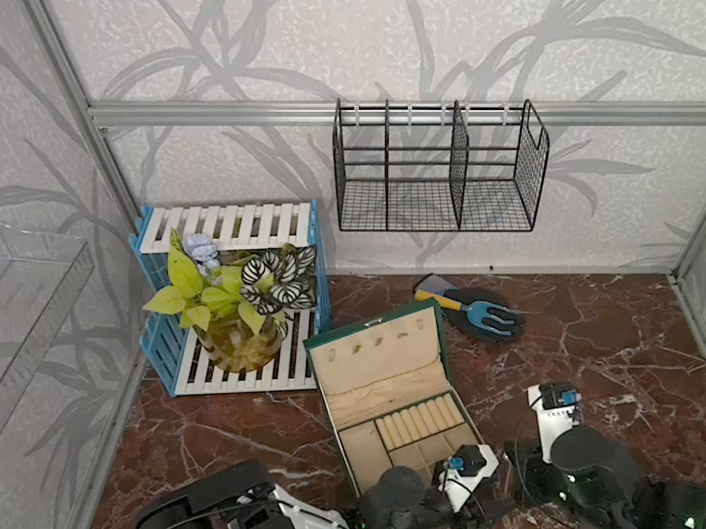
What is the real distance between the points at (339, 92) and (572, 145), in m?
0.450
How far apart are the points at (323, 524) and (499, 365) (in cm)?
57.4
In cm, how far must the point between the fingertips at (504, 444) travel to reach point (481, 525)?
10.9
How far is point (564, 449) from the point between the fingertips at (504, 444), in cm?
19.5
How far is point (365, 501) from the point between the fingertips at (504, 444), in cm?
20.9
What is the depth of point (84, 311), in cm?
99.2
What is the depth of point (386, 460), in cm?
88.8
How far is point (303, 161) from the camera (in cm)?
105.9
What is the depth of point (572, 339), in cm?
111.7
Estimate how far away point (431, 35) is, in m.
0.882
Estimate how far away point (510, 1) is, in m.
0.848
